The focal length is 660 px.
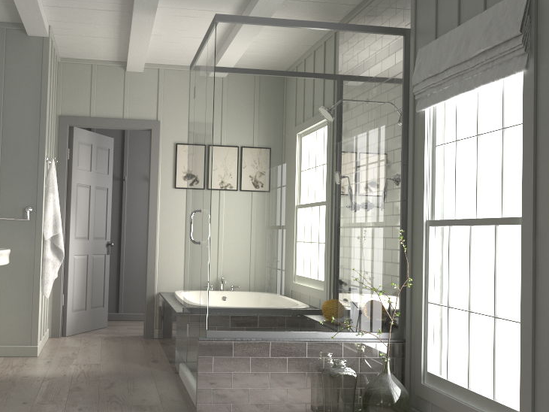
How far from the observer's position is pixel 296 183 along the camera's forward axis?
4004 mm

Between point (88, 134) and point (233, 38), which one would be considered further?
point (88, 134)

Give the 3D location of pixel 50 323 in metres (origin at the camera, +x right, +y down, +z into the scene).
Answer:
(-2.19, 1.16, 6.32)

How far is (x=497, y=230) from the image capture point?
3.24 meters

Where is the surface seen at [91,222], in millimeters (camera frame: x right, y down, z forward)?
(-1927, 170, 6833)

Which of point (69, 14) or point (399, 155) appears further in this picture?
point (69, 14)

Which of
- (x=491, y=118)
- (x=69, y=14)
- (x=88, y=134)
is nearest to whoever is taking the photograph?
(x=491, y=118)

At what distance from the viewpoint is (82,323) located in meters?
6.69

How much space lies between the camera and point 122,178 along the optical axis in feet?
25.7

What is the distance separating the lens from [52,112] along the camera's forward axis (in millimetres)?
5943

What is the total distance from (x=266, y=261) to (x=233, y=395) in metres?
0.80

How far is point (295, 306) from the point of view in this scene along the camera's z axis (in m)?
3.97

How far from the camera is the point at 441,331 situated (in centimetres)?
371

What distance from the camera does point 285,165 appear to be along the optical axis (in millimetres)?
3992

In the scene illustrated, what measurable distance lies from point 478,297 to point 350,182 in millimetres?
1068

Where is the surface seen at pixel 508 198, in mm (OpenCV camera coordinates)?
(1078, -33, 3219)

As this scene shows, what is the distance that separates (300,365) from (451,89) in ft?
5.76

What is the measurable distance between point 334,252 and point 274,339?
631 mm

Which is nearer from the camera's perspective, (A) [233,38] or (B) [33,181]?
(A) [233,38]

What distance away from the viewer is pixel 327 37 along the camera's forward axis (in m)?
4.09

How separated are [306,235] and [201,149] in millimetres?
917

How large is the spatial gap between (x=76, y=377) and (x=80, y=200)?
7.94 feet

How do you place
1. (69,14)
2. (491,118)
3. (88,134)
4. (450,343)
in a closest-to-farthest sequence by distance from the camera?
1. (491,118)
2. (450,343)
3. (69,14)
4. (88,134)
